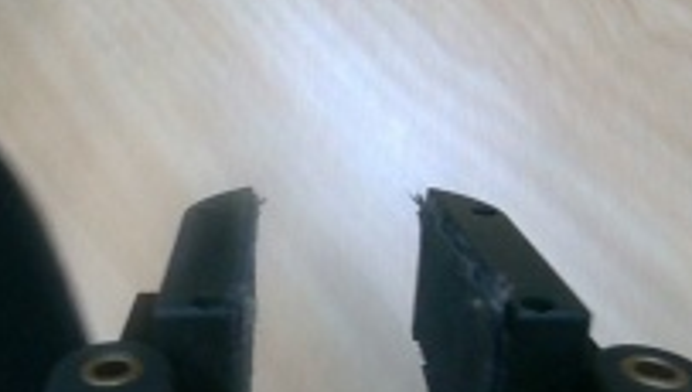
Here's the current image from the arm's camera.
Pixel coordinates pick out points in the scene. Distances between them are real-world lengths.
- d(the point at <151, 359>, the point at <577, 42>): 182 millimetres
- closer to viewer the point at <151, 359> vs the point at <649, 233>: the point at <151, 359>
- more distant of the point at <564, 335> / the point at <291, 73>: the point at <291, 73>
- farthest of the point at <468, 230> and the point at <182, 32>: the point at <182, 32>
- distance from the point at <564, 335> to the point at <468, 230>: 22 millimetres
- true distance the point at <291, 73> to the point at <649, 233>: 103 millimetres
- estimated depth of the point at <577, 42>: 222 millimetres
